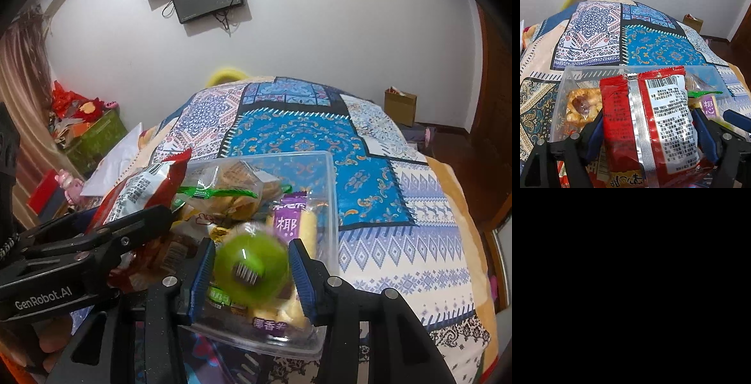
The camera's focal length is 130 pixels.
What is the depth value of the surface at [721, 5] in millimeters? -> 1114 millimeters from the camera.
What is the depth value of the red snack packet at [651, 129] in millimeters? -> 89 millimeters from the camera.
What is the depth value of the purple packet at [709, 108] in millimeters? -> 181 millimeters from the camera.
